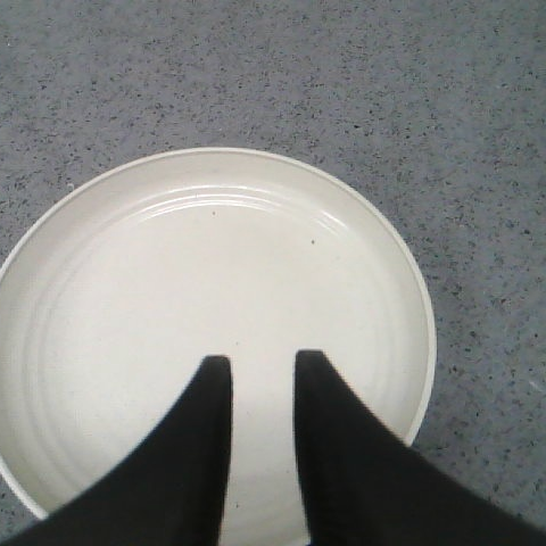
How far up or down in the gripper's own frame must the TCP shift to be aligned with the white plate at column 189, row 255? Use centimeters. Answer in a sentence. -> The TCP, moving up or down in the gripper frame to center on the white plate at column 189, row 255, needs to go 3.9 cm down.
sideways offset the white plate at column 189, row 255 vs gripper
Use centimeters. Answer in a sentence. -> Measured sideways from the fingers, the position of the white plate at column 189, row 255 is 3.4 cm to the left.
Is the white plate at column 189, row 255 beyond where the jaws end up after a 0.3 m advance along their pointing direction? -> no
